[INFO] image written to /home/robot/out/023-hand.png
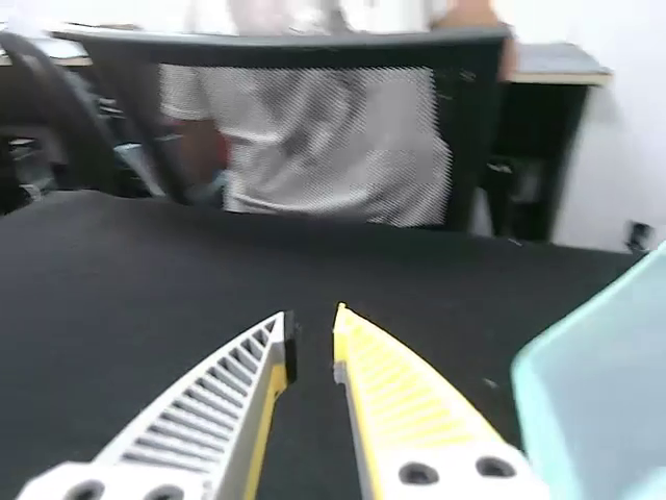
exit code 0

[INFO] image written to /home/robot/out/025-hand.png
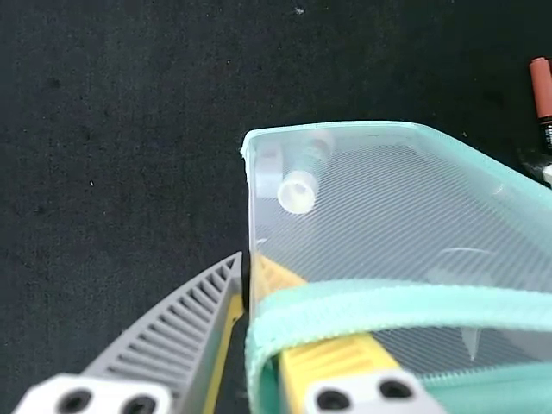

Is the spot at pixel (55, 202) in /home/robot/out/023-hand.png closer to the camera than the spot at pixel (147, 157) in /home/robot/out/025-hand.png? No
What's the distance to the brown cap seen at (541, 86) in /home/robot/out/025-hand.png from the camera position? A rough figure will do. About 271 mm
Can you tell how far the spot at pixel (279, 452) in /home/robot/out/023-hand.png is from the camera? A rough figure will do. About 258 mm
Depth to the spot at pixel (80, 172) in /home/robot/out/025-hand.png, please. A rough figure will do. About 275 mm
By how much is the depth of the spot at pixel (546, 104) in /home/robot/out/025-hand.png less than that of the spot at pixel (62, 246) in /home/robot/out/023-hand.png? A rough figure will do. 183 mm
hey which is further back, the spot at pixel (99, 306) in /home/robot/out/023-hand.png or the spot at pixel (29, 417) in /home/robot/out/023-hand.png The spot at pixel (99, 306) in /home/robot/out/023-hand.png
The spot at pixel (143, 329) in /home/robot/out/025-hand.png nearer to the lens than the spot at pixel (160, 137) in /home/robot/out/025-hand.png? Yes
